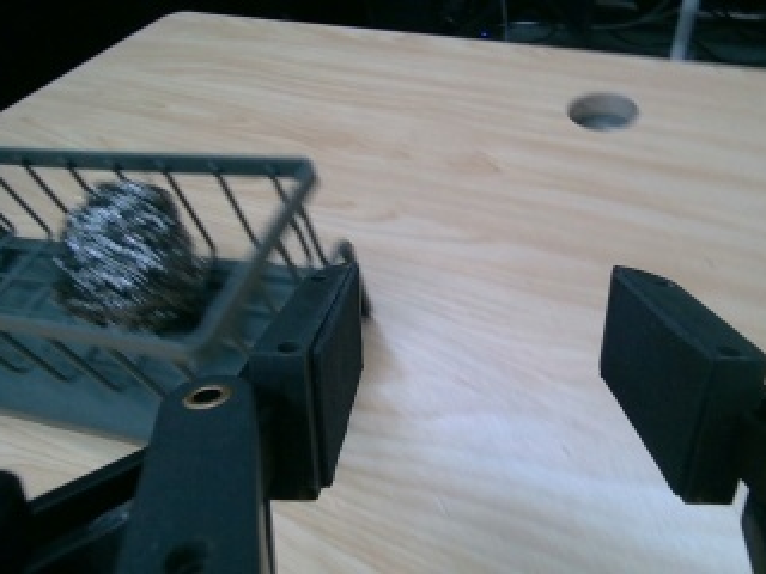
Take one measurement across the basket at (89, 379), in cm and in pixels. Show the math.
True span ≈ 12.8 cm
Edge pixels: (132, 436), (144, 154)
Span in the image = √((144 - 132)² + (436 - 154)²) = 282 px
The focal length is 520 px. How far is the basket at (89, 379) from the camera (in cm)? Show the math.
Distance = focal length × true span / span in the image = 520 × 12.8 / 282 = 23.6 cm
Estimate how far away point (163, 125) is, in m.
0.44
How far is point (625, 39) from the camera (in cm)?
185.8
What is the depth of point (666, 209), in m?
0.31
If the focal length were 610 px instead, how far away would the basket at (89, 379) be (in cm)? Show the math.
Distance = focal length × true span / span in the image = 610 × 12.8 / 282 = 27.7 cm
